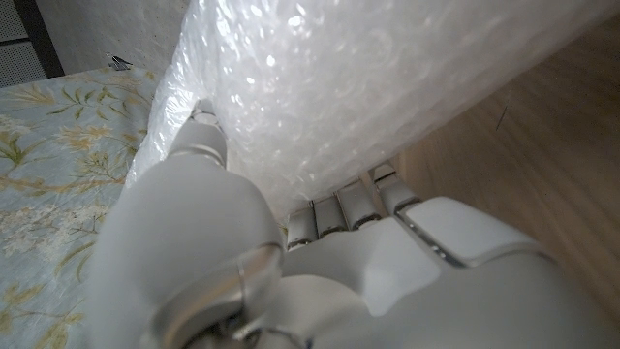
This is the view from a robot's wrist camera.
| further back: the spot at pixel x=123, y=62 or the spot at pixel x=53, y=51 | The spot at pixel x=53, y=51. |
| deeper object, the spot at pixel x=89, y=34 vs the spot at pixel x=115, y=76 | The spot at pixel x=89, y=34. |
| relative depth the spot at pixel x=125, y=41 wrt the spot at pixel x=150, y=97 | 269 mm. |
| camera-to-spot at pixel x=91, y=58 distance | 1161 mm. |
